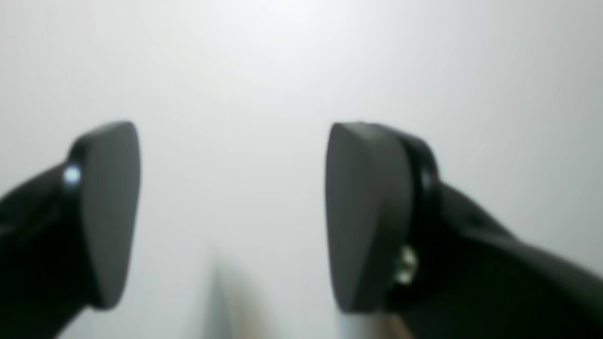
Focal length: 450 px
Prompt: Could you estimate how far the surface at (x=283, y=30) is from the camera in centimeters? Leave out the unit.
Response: 19.3

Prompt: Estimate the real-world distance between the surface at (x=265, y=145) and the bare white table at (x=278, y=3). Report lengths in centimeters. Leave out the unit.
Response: 6.1

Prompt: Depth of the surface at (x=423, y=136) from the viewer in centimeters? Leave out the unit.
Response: 18.2

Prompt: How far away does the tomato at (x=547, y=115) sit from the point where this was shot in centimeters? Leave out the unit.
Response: Not in this picture

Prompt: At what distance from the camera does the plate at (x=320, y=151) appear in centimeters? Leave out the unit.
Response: Not visible

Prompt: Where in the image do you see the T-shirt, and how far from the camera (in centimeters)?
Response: Not in the image

